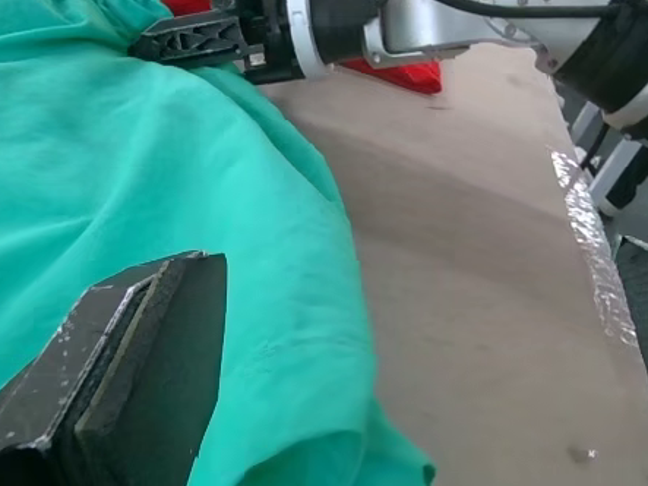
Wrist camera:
Along the viewing direction, how far away is the point at (565, 2) in centimeters? No need to be exact. Answer: 27 centimeters
Tell me the distance from the viewpoint to the point at (119, 204). Report lengths in centimeters. No need to be exact. Answer: 20 centimeters
Can you tell how far the point at (395, 275) is from the camera in centimeters? No need to be exact. Answer: 27 centimeters
In the actual world, the point at (119, 204) is how far from the point at (395, 275) in centimeters? No need to be exact. Answer: 13 centimeters
Can you estimate how far the point at (525, 451) is from the point at (487, 236) in centimeters? No need to be exact. Answer: 13 centimeters
What's the camera's distance to the point at (177, 114) in centimeters? No need to be exact. Answer: 24 centimeters
The point at (487, 236) or the point at (525, 451), which one's closer? Answer: the point at (525, 451)
In three-dimensional space, how far apart are the point at (94, 249) and the point at (565, 2) in centimeters? No need to be exact. Answer: 23 centimeters
